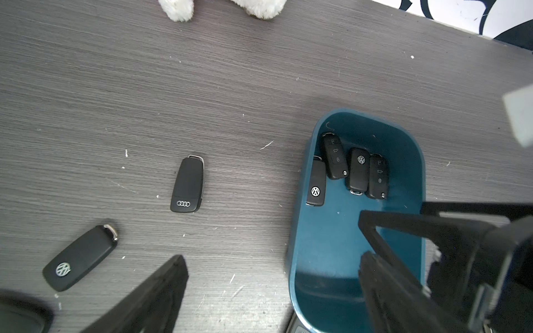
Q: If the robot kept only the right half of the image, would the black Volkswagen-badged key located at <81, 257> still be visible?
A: no
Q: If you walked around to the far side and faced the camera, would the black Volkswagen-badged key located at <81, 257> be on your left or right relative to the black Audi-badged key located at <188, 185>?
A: right
